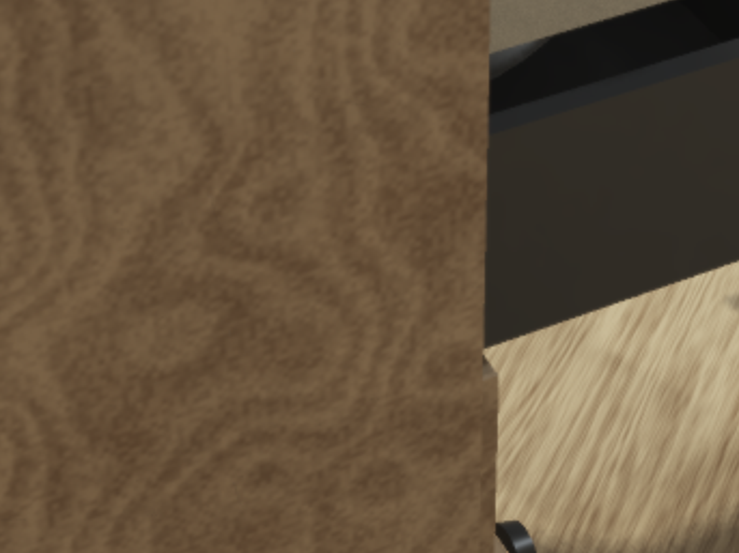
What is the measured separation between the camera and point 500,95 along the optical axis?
74.3 cm

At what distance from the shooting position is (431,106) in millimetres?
571

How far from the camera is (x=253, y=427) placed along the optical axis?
613mm

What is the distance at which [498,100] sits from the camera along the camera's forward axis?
0.741 meters

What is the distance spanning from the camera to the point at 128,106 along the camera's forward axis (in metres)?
0.528
